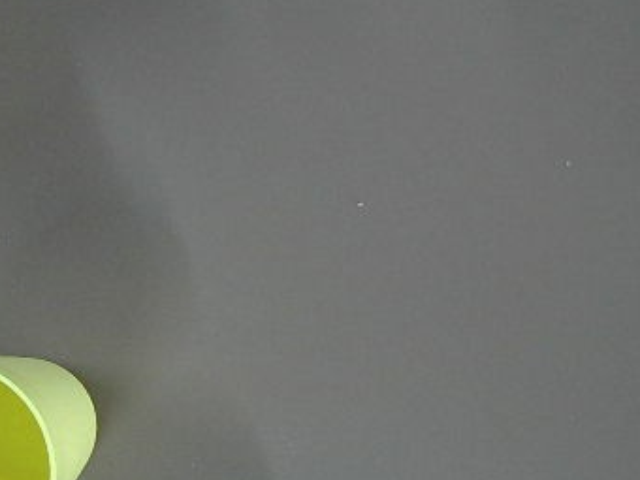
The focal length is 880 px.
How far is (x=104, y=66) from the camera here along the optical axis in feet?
1.205

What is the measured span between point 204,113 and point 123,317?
3.51 inches

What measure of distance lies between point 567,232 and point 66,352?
0.693 ft

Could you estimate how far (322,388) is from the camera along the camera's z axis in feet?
1.186

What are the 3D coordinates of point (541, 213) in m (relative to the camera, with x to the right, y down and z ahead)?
(0.092, -0.011, 0.360)

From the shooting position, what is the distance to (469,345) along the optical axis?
359 millimetres

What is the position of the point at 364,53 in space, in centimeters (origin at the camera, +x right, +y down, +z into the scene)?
(1.8, -7.7, 36.4)

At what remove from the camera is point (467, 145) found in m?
0.361

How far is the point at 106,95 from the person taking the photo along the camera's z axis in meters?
0.367

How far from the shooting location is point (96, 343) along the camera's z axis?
365 millimetres

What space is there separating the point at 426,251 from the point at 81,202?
0.142 m

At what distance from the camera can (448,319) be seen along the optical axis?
1.181 ft

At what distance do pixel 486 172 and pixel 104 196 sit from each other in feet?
0.514

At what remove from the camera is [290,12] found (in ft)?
1.198

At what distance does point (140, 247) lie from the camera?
36.5 centimetres

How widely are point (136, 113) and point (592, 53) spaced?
0.625 feet

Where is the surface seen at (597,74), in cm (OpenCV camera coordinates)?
(11.7, -7.0, 36.0)
